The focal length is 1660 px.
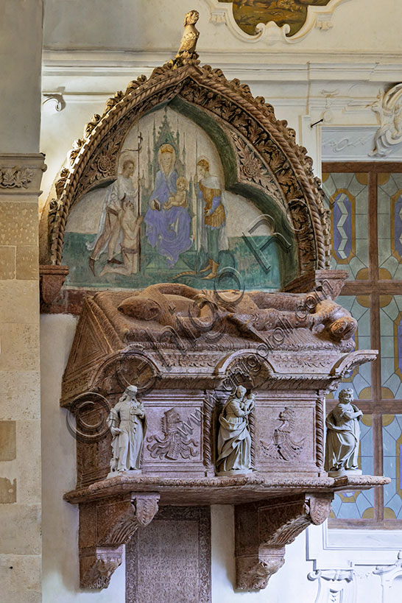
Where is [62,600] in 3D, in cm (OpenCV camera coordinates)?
(-92, 198, 1100)

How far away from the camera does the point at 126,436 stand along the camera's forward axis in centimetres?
984

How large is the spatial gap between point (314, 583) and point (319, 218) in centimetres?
258

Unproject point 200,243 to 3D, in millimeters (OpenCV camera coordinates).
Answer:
(-3, -409, 11691)

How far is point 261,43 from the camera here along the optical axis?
12.5 m

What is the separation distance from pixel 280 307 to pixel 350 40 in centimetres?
274

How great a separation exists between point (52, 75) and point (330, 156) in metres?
2.40

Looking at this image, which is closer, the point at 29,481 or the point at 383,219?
the point at 29,481

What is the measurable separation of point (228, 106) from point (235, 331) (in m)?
1.81

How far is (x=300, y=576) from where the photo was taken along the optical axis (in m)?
11.7

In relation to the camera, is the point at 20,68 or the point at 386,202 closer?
the point at 20,68

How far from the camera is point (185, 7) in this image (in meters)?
12.5

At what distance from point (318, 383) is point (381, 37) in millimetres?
3351

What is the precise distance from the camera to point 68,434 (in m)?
11.2

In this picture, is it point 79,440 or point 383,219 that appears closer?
point 79,440

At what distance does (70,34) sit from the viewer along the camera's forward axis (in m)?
12.1

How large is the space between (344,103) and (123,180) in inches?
80.4

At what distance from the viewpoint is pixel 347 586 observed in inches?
468

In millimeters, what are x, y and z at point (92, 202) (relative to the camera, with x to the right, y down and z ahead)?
(-745, -682, 11399)

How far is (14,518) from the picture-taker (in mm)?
9727

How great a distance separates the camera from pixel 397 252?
1303cm
